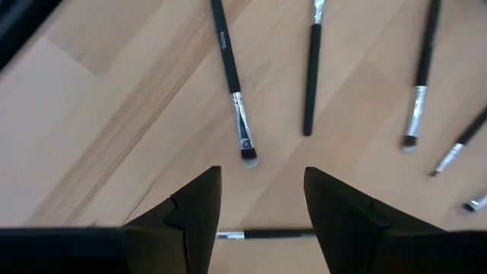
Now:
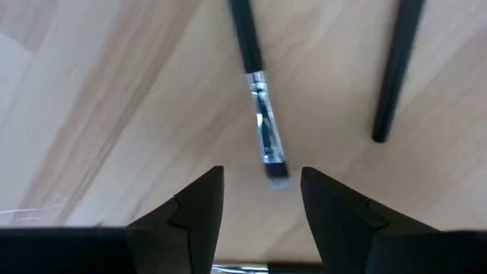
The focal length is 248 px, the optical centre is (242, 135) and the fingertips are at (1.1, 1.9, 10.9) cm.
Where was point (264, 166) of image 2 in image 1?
[240, 152]
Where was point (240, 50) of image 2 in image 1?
[227, 80]
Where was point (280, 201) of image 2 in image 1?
[251, 177]
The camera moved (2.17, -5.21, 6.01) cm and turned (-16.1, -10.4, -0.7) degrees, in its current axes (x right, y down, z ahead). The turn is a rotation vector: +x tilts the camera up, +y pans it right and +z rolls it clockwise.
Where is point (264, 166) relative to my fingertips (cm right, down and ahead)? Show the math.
In image 1: (240, 152)
Lens distortion: small
Without the rotation = (240, 152) rotated by (16.1, 10.4, 0.7) degrees = (286, 81)
Parallax in y = 81 - 166 = -85 px
Pixels from centre = 81 - 135 = -54 px
Depth = (focal length * move down - pixels from centre * move ahead) / parallax = (248 * (-5.21) - (-54) * 6.01) / (-85) = (-1292.08 - (-324.54)) / (-85) = -967.54 / (-85) = 11.4 cm
Right of the camera = (x - centre x) * depth / focal length = (264 - 242) * 11.4 / 248 = 1.0 cm
Down from the camera = (y - centre y) * depth / focal length = (166 - 135) * 11.4 / 248 = 1.4 cm
Offset = (right, down, depth) - fingertips = (1.0, 1.4, 11.4) - (1.1, 1.9, 10.9) = (-0.1, -0.5, 0.5) cm
Between the fingers? maybe
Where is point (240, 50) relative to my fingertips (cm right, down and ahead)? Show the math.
In image 1: (227, 80)
Lens distortion: small
Without the rotation = (227, 80) rotated by (16.1, 10.4, 0.7) degrees = (275, -1)
Parallax in y = -1 - 50 = -51 px
Pixels from centre = -1 - 135 = -136 px
Depth = (focal length * move down - pixels from centre * move ahead) / parallax = (248 * (-5.21) - (-136) * 6.01) / (-51) = (-1292.08 - (-817.36)) / (-51) = -474.72 / (-51) = 9.3 cm
Right of the camera = (x - centre x) * depth / focal length = (240 - 242) * 9.3 / 248 = -0.1 cm
Down from the camera = (y - centre y) * depth / focal length = (50 - 135) * 9.3 / 248 = -3.2 cm
Offset = (right, down, depth) - fingertips = (-0.1, -3.2, 9.3) - (1.1, 1.9, 10.9) = (-1.2, -5.1, -1.6) cm
Between the fingers? no
